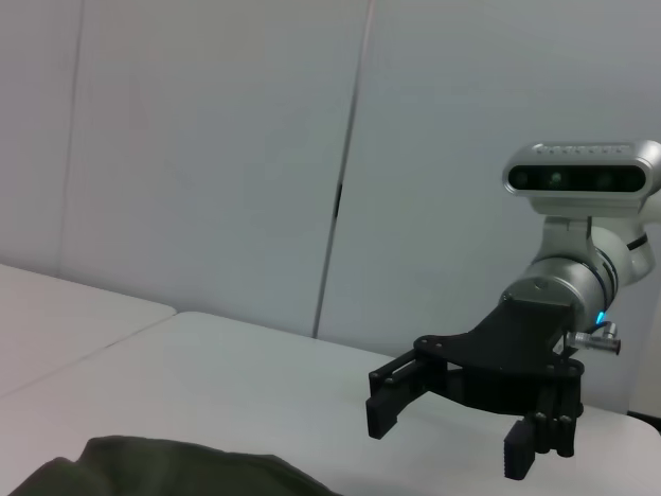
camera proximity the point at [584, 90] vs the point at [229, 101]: the point at [584, 90]
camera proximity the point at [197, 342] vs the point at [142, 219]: the point at [197, 342]
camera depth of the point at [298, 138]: 0.782 metres
